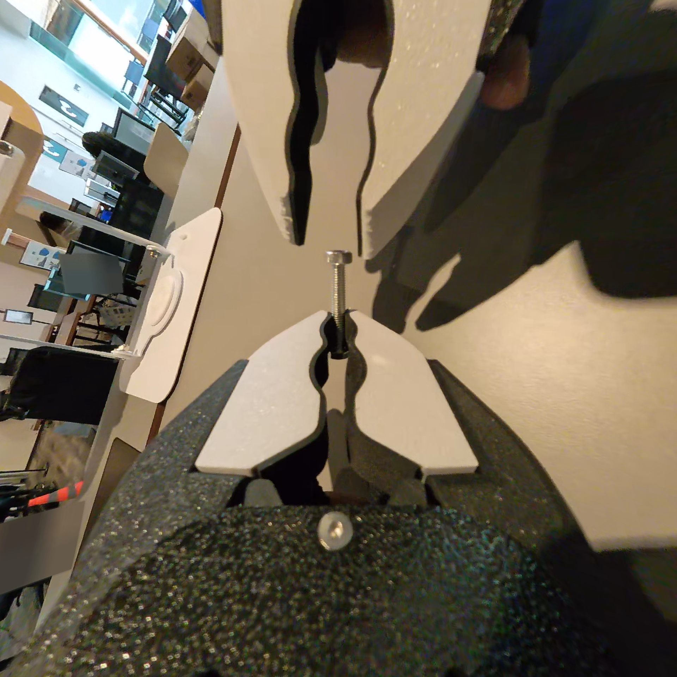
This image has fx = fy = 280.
Input: depth of the spot at pixel column 142, row 647
[a] 2.6 cm [b] 3.8 cm
Output: b
Input: Estimate the distance between the camera and the spot at pixel column 582, row 249.
[a] 10.6 cm [b] 18.6 cm
Output: a
Input: How far is the spot at pixel column 7, row 160 from where the picture was taken?
[a] 40.8 cm [b] 62.7 cm [c] 26.5 cm
Output: c
Input: Camera distance of the spot at pixel column 431, row 76?
[a] 24.8 cm [b] 10.6 cm [c] 7.0 cm [d] 16.2 cm
Output: c
Input: Would you say the spot at pixel column 262, row 300 lies more than 10 cm from where the camera is?
[a] Yes [b] No
Output: a
